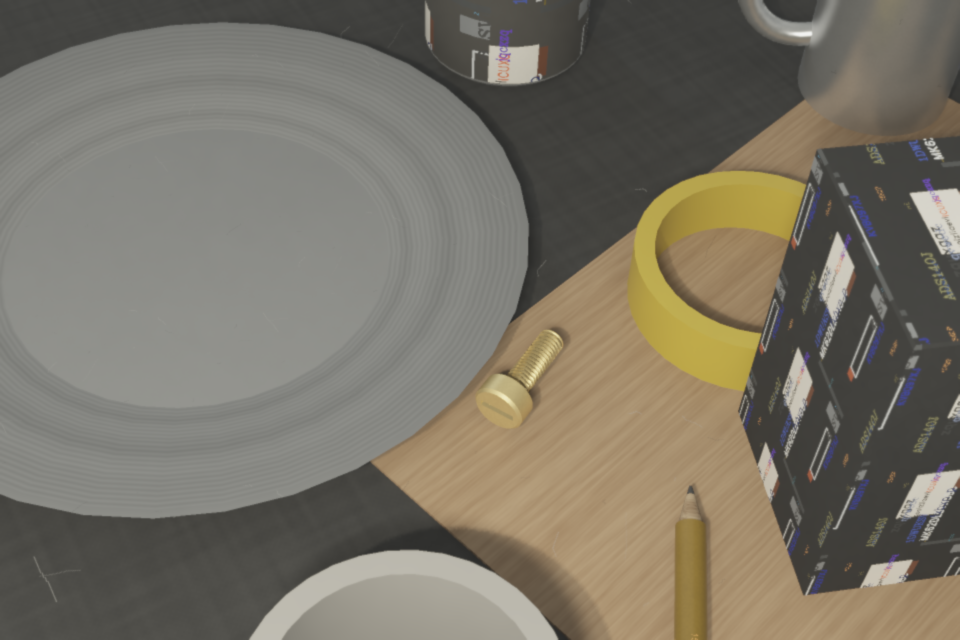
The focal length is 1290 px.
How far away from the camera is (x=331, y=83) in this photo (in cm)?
55.2

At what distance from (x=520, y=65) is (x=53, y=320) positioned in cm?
22.5

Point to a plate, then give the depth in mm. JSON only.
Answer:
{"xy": [237, 265], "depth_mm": 495}

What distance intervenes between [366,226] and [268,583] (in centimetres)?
15.7

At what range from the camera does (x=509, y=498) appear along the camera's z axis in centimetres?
43.5

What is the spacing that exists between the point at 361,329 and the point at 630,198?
131mm

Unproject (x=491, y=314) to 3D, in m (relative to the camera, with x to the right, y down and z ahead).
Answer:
(0.004, -0.002, 0.465)

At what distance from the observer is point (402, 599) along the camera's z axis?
0.37 metres

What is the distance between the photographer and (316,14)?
60.7 centimetres

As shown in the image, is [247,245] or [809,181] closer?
[809,181]

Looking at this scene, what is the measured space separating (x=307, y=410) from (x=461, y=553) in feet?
0.24

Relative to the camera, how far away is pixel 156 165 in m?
0.53

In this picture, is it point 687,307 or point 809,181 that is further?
point 687,307

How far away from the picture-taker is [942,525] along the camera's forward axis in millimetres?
391

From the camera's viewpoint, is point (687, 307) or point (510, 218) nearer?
point (687, 307)

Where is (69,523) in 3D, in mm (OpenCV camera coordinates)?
(-136, 67, 426)

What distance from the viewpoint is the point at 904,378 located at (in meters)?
0.33

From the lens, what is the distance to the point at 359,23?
1.978ft
